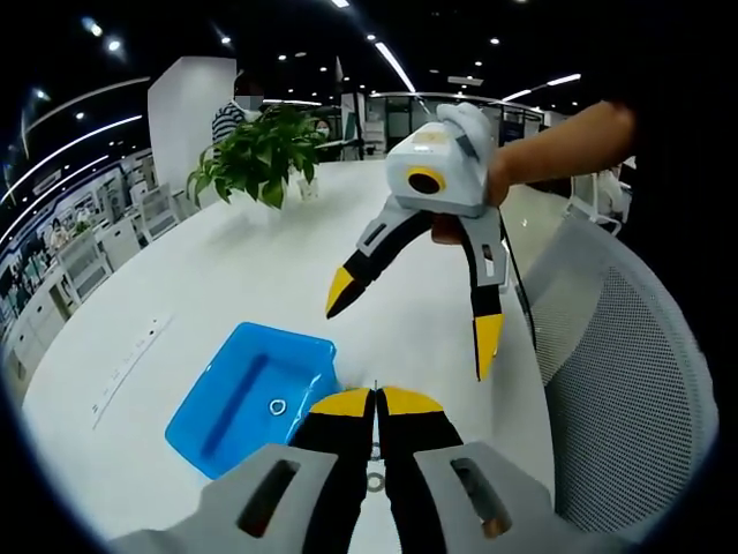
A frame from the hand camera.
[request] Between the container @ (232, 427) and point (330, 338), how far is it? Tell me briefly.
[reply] Somewhere around 16.4 cm.
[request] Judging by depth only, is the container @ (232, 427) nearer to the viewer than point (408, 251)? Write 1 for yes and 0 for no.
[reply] 1
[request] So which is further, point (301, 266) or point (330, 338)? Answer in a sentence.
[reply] It would be point (301, 266).
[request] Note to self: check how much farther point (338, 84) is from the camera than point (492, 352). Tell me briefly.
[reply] Roughly 125.0 cm farther from the camera.
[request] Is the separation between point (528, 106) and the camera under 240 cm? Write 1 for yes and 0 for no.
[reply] 0
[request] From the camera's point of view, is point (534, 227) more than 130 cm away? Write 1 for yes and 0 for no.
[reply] 1
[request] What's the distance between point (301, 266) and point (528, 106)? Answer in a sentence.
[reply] It comes to 677.7 cm.
